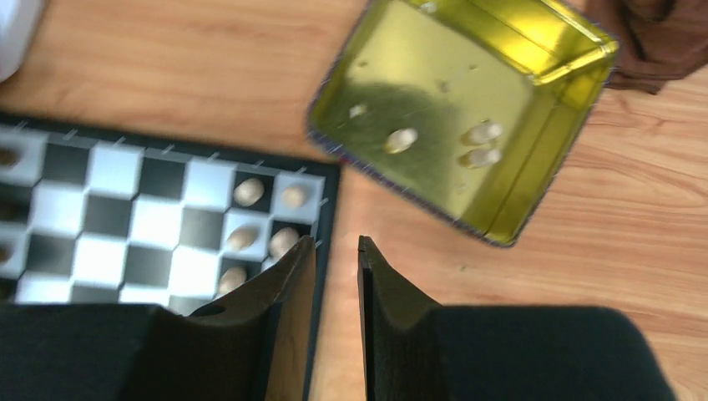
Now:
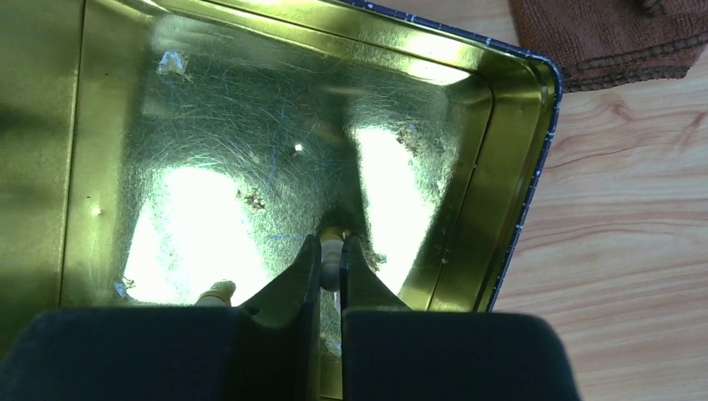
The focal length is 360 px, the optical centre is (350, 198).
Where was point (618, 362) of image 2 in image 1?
[608, 257]
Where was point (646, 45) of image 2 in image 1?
[642, 72]
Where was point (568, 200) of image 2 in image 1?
[594, 144]
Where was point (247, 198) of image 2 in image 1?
[438, 85]
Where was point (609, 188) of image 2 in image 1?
[615, 145]
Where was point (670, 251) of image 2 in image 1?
[642, 192]
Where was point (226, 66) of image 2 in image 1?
[451, 18]
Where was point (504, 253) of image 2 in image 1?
[584, 116]
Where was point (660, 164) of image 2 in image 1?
[641, 140]
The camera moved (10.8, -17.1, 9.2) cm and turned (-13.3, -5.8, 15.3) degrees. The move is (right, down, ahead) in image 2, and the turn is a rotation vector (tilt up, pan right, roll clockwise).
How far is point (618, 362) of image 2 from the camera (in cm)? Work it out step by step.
In image 1: (608, 257)
Lens distortion: small
Corrected for the turn = (608, 257) rotated by (13.3, 5.8, -15.3) degrees = (667, 93)
Disparity in y = 93 - 362 = -269 px
Pixels from centre = 93 - 198 = -105 px
Depth = (focal length * move down - pixels from centre * move ahead) / disparity = (360 * (-17.1) - (-105) * 9.2) / (-269) = (-6156 - (-966)) / (-269) = -5190 / (-269) = 19.3 cm
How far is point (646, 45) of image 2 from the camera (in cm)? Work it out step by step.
In image 1: (642, 72)
Lens distortion: small
Corrected for the turn = (642, 72) rotated by (13.3, 5.8, -15.3) degrees = (693, -154)
Disparity in y = -154 - 45 = -199 px
Pixels from centre = -154 - 198 = -352 px
Depth = (focal length * move down - pixels from centre * move ahead) / disparity = (360 * (-17.1) - (-352) * 9.2) / (-199) = (-6156 - (-3238.4)) / (-199) = -2917.6 / (-199) = 14.7 cm
